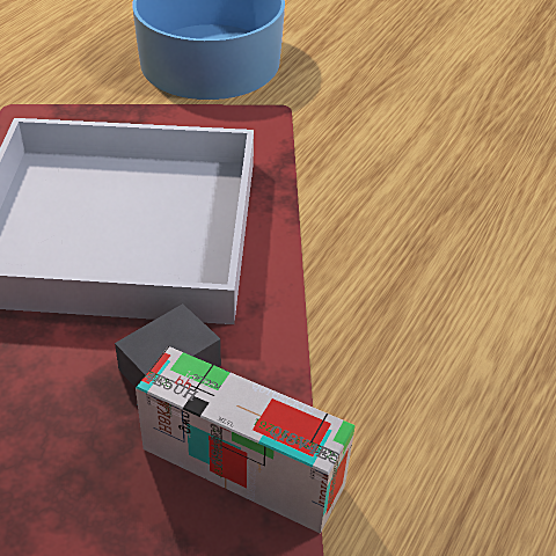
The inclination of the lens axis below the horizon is 45 degrees.
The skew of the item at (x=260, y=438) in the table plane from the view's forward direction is 66 degrees.
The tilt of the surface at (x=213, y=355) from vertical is 0 degrees.
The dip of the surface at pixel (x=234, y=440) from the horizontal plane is 90 degrees.
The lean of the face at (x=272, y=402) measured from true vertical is 90 degrees.
